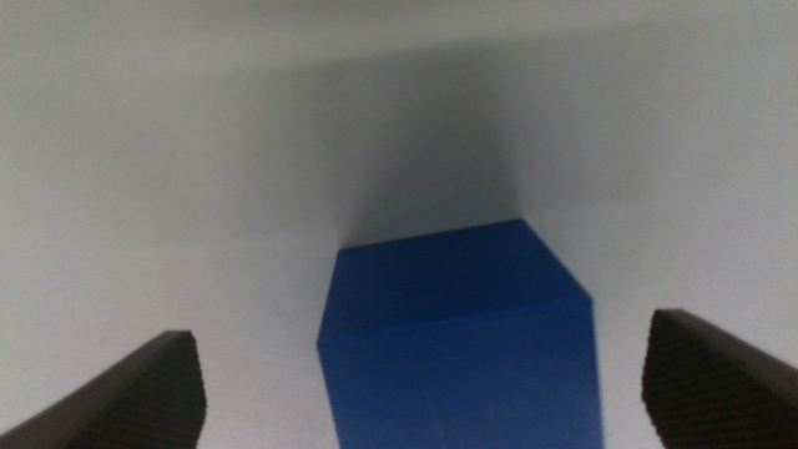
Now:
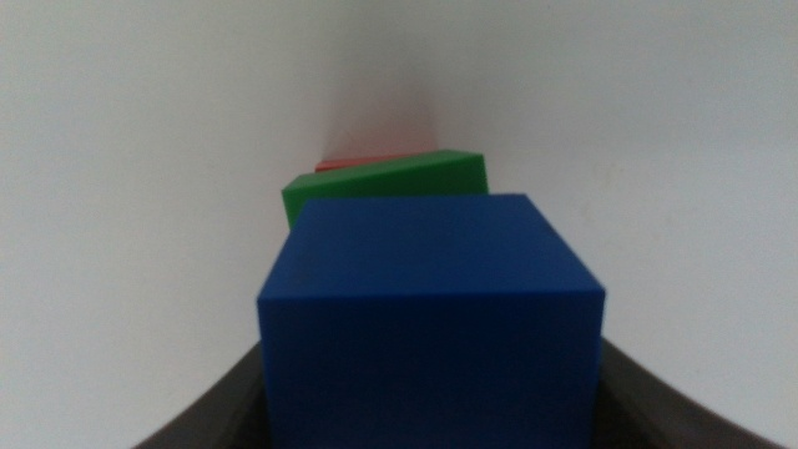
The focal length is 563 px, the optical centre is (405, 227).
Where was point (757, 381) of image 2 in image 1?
out of view
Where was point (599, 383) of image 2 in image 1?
on the gripper
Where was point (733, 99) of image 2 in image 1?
out of view
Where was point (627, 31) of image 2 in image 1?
out of view
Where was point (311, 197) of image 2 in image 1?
moved
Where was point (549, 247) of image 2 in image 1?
on the gripper
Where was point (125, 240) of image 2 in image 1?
out of view
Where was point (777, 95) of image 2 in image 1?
out of view
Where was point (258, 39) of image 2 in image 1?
out of view
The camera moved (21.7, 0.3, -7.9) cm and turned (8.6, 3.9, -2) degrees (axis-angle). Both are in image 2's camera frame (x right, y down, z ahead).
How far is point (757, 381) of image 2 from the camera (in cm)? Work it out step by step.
In image 1: out of view, so can't triangulate
Depth by eye ≈ 25.4 cm
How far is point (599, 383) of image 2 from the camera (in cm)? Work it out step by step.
In image 1: it moves with the camera, so can't triangulate
Depth by eye ≈ 9.1 cm
